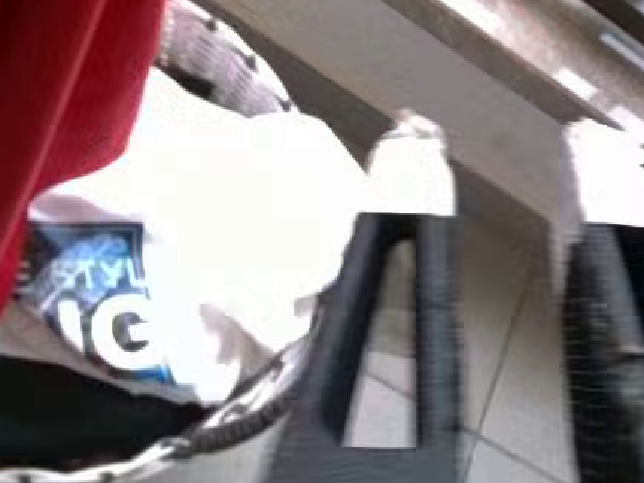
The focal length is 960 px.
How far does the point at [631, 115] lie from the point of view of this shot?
0.901 m
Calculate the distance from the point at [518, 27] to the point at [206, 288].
0.443 m
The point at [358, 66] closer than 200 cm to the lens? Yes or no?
Yes
